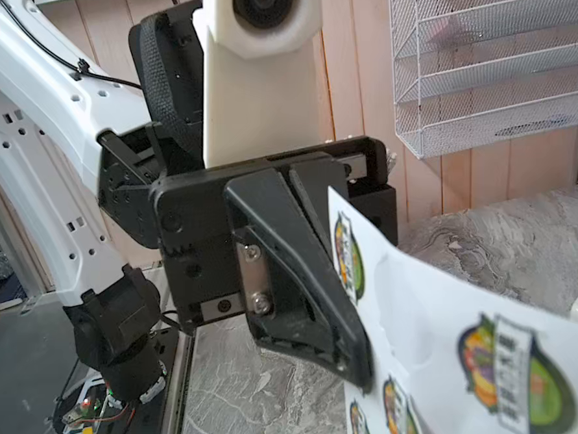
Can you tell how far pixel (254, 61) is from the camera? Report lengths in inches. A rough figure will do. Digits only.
7
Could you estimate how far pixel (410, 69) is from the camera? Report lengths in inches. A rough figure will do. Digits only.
27
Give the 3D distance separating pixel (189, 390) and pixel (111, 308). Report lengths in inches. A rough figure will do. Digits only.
6
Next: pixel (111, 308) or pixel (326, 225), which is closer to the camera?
pixel (326, 225)
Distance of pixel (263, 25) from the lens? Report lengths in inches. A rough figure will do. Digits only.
6
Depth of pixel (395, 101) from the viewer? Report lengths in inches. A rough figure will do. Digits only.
29
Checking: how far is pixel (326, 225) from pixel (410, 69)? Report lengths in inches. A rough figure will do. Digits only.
24
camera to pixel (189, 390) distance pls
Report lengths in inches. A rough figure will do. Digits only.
20
